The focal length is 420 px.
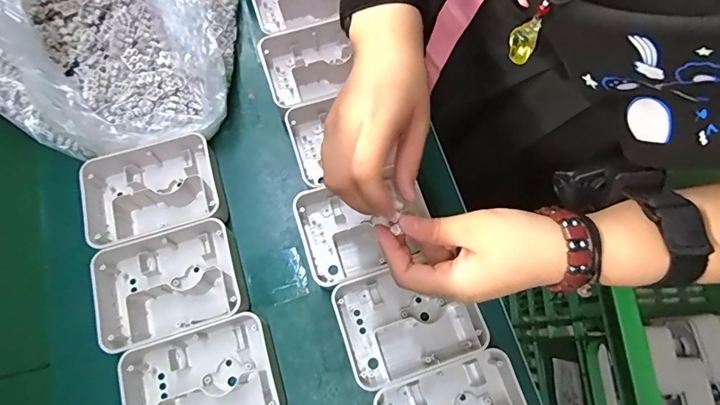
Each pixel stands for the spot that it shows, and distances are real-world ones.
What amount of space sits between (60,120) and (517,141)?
1.450 ft

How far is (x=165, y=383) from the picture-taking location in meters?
0.39

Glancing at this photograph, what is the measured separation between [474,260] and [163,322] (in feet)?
1.04

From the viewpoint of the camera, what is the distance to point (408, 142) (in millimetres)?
274

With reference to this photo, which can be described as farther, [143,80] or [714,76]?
[143,80]

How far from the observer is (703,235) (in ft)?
0.75

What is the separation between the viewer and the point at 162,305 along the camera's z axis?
41.5 centimetres

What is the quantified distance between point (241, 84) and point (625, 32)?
0.41 m

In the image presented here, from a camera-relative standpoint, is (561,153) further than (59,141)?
No

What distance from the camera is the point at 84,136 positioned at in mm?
416

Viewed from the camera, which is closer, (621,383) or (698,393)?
(621,383)

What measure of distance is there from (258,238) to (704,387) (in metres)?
0.65

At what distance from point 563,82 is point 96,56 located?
19.94 inches

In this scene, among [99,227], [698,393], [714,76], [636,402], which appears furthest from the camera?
[698,393]

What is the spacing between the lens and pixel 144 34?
48.0 centimetres

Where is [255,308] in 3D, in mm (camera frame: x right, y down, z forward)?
(-106, 108, 424)

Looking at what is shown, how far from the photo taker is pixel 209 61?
0.43 metres

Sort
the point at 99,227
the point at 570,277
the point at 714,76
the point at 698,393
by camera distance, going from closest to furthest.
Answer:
the point at 714,76
the point at 570,277
the point at 99,227
the point at 698,393

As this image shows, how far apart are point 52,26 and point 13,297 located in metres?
0.31

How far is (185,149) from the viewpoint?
0.45 meters

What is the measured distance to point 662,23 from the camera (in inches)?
6.91

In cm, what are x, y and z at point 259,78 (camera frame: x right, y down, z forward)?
(-12.2, -15.1, 50.9)

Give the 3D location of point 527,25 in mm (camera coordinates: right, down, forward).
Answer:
(98, -104, 245)
